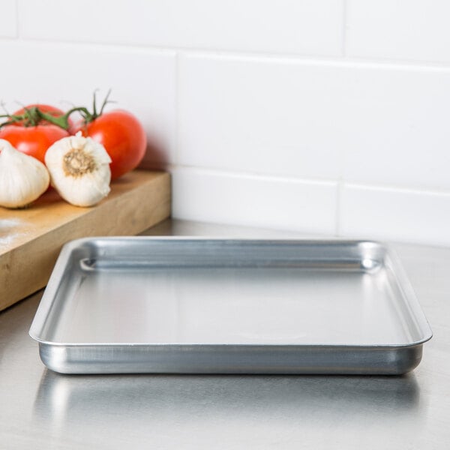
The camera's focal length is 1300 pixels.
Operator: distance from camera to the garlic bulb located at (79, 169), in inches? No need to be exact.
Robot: 42 in
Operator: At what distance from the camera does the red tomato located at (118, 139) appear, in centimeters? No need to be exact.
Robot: 112 cm
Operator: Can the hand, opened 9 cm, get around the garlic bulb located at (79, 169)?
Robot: Yes
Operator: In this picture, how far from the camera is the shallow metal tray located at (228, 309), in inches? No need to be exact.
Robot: 38 in
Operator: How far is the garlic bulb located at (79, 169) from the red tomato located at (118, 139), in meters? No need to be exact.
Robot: 0.06 m
